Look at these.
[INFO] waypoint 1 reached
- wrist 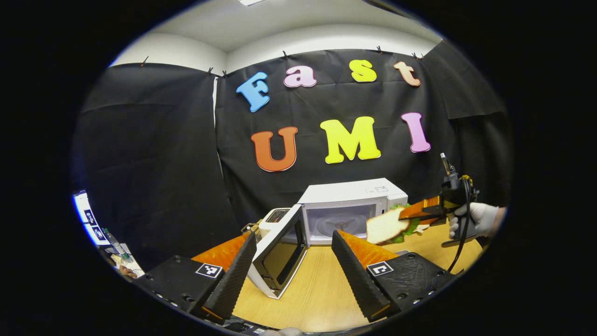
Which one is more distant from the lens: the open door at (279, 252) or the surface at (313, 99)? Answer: The surface at (313, 99).
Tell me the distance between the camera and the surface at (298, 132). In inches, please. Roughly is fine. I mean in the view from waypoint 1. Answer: Roughly 35 inches.
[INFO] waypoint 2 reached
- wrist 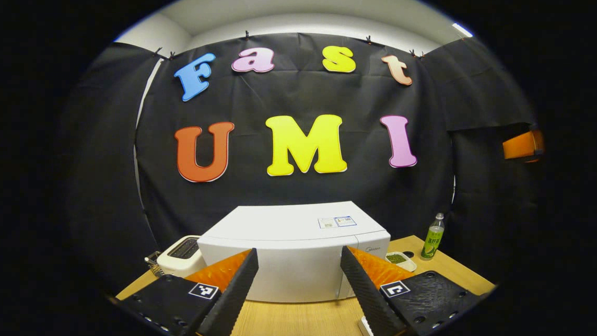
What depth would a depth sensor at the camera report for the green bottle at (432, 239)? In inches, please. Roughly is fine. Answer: Roughly 14 inches.
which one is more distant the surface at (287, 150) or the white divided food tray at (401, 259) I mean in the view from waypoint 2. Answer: The surface at (287, 150).
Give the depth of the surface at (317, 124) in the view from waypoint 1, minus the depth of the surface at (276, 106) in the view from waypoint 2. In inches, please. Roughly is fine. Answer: 6 inches.
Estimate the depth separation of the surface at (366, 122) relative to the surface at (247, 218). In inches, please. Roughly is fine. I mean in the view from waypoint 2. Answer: Roughly 12 inches.
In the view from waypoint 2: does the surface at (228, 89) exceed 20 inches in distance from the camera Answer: Yes.
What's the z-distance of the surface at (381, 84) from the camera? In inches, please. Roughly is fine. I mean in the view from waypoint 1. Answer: Roughly 29 inches.
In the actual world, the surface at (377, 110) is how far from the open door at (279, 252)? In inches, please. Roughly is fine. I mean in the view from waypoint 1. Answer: Roughly 38 inches.
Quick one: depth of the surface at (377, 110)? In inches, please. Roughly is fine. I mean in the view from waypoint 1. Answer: Roughly 30 inches.
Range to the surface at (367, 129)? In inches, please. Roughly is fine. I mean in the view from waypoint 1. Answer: Roughly 32 inches.
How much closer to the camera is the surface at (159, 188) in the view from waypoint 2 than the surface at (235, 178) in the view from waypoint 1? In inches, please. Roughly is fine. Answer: 14 inches.
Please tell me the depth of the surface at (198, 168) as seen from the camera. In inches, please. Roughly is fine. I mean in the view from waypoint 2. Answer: Roughly 25 inches.
